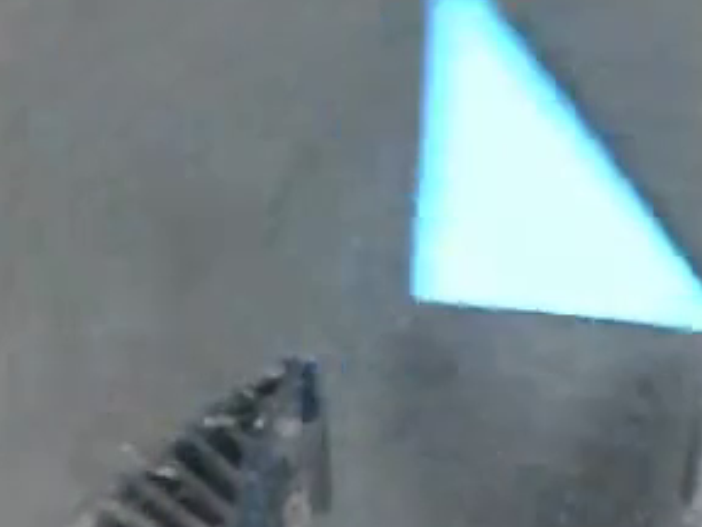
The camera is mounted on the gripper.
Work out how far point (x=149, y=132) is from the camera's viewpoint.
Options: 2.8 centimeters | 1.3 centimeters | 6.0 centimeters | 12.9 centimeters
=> 12.9 centimeters
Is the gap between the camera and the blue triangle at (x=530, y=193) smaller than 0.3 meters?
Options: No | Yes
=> Yes
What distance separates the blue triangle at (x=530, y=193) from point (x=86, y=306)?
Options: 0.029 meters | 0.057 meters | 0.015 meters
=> 0.057 meters
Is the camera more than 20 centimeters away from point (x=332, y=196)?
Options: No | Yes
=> No
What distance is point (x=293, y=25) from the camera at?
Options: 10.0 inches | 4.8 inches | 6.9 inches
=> 4.8 inches
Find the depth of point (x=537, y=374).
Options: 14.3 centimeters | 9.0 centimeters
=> 14.3 centimeters
